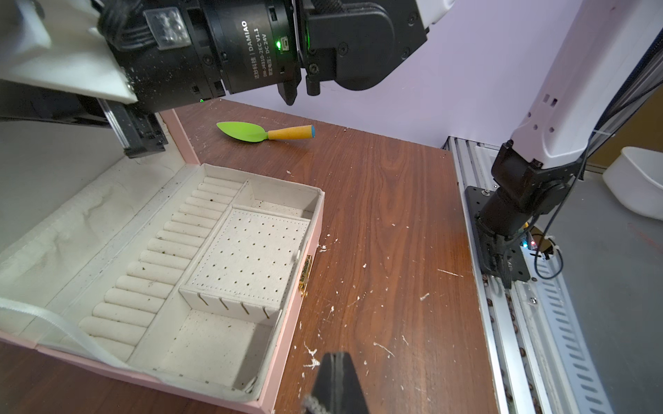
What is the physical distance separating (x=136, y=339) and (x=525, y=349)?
1.391 ft

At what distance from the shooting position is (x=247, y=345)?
0.746 feet

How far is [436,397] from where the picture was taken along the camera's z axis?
24.0cm

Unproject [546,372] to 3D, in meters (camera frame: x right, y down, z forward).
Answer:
(0.253, 0.182, 0.264)

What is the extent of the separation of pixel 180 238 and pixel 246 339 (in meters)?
0.128

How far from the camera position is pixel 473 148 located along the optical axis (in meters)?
0.596

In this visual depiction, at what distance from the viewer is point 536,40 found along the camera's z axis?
0.481 metres

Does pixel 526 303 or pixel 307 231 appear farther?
pixel 526 303

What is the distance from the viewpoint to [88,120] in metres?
0.162

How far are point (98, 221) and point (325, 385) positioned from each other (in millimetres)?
275

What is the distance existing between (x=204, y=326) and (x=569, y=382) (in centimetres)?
41.4

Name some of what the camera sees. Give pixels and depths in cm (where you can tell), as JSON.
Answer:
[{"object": "green toy trowel", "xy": [249, 131], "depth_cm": 54.1}, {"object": "jewelry chain", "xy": [312, 404]}]

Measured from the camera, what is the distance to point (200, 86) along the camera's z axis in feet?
0.535

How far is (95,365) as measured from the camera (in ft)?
0.570

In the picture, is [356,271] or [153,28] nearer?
[153,28]

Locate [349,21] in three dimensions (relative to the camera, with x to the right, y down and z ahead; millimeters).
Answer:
(12, -110, 154)

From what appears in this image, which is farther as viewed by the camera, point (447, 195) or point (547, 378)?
point (447, 195)

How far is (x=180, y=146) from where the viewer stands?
30.8cm
